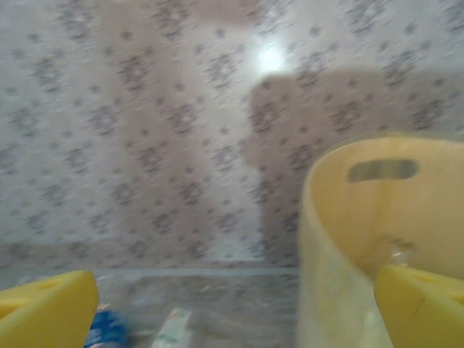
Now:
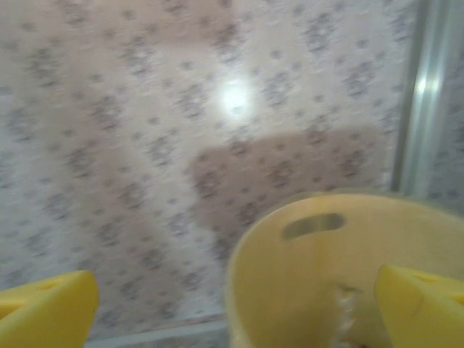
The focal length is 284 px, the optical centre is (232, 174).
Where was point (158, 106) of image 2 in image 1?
[228, 16]
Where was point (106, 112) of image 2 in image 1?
[170, 15]
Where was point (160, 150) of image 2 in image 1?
[221, 69]
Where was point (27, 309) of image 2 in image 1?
on the gripper
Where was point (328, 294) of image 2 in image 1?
[380, 248]
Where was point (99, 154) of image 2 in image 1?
[155, 65]
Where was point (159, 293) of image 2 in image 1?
[192, 230]
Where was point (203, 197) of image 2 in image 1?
[257, 131]
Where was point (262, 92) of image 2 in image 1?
[347, 13]
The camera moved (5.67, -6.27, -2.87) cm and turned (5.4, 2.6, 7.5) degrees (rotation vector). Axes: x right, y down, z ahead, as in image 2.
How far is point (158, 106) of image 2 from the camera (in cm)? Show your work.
Same point in image 1: (228, 16)
Lens distortion: small
Corrected for the turn = (228, 16) rotated by (-5.4, -2.6, -7.5) degrees = (198, 51)
Parallax in y = 51 - 106 = -55 px
Pixels from centre = 51 - 174 = -123 px
Depth = (focal length × move down - pixels from centre × move ahead) / parallax = (284 × (-6.27) - (-123) × (-2.87)) / (-55) = (-1780.68 - 353.01) / (-55) = -2133.69 / (-55) = 38.8 cm
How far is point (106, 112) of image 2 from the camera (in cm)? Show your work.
Same point in image 1: (170, 15)
Lens distortion: small
Corrected for the turn = (170, 15) rotated by (-5.4, -2.6, -7.5) degrees = (142, 57)
Parallax in y = 57 - 112 = -55 px
Pixels from centre = 57 - 174 = -117 px
Depth = (focal length × move down - pixels from centre × move ahead) / parallax = (284 × (-6.27) - (-117) × (-2.87)) / (-55) = (-1780.68 - 335.79) / (-55) = -2116.47 / (-55) = 38.5 cm
